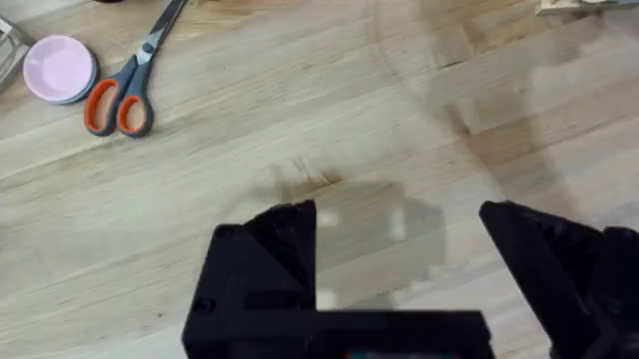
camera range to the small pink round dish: 43.4 cm
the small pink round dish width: 8.6 cm
